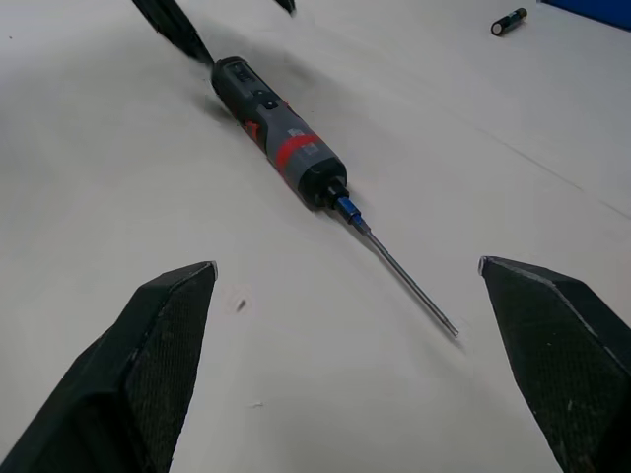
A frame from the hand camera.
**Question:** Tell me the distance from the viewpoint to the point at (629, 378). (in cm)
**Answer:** ~5.6 centimeters

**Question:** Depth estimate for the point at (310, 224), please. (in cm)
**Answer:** ~24.0 centimeters

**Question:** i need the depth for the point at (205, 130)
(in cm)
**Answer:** ~29.3 centimeters

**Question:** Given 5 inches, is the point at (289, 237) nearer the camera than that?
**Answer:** No

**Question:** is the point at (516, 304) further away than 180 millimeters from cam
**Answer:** No

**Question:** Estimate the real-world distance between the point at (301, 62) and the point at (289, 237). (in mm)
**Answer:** ~196 millimeters

